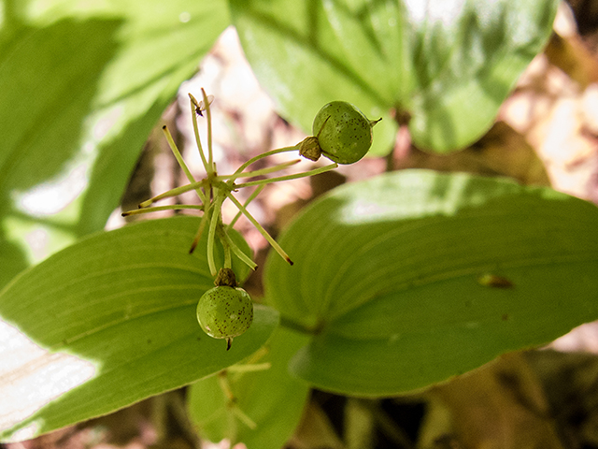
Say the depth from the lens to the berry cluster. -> The range from the camera to the berry cluster is 5.4 centimetres.
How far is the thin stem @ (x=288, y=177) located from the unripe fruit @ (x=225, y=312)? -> Measured point to point, the thin stem @ (x=288, y=177) and the unripe fruit @ (x=225, y=312) are 1.3 centimetres apart.
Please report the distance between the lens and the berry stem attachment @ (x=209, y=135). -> From where the picture was taken, the berry stem attachment @ (x=209, y=135) is about 5.2 centimetres away.
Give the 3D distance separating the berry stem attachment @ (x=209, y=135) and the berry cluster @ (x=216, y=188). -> The straight-line distance between the berry stem attachment @ (x=209, y=135) and the berry cluster @ (x=216, y=188) is 0.5 centimetres.
